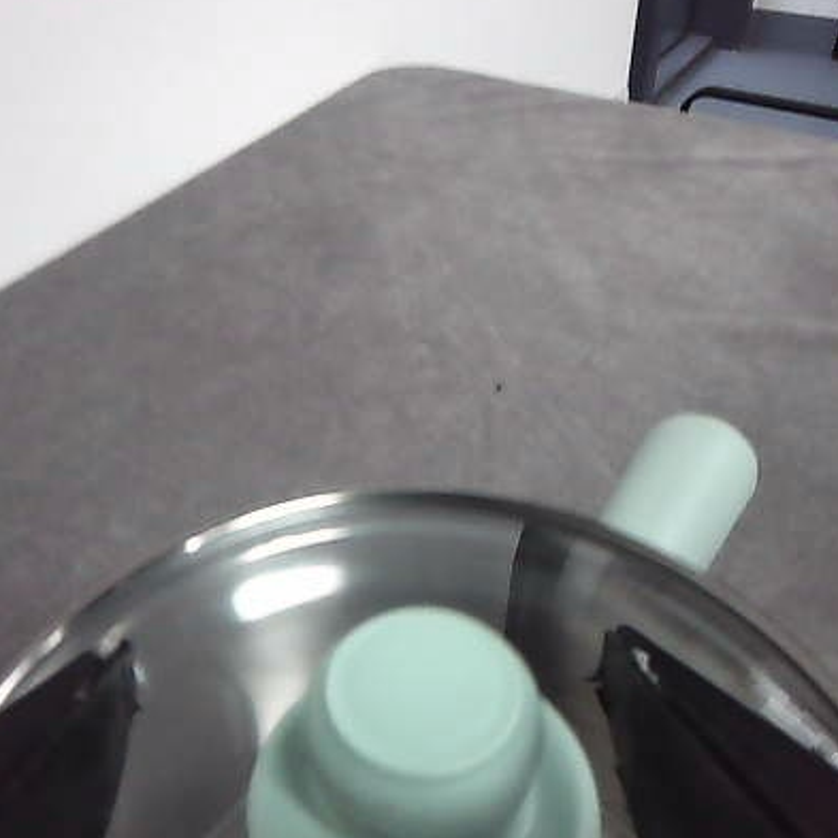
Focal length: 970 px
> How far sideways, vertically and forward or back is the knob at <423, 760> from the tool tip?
Right by 0.6 cm, down by 0.9 cm, back by 0.8 cm.
